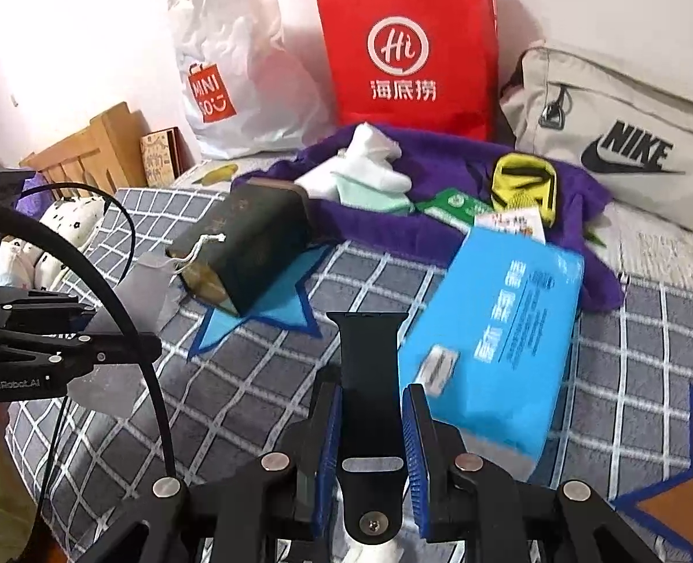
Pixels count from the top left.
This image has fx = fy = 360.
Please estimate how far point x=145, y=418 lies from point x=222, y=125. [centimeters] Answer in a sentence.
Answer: Measured in 3D, the distance from point x=145, y=418 to point x=222, y=125 is 44.1 cm.
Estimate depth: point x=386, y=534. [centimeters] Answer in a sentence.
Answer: The depth of point x=386, y=534 is 9.1 cm.
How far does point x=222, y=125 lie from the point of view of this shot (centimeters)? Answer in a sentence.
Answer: The z-distance from the camera to point x=222, y=125 is 49.8 cm.
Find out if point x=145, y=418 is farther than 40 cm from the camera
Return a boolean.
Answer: False
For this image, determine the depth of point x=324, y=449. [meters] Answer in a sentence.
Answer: In this image, the depth of point x=324, y=449 is roughly 0.084 m.
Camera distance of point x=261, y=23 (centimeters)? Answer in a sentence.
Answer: From the lens, point x=261, y=23 is about 39.4 cm away.
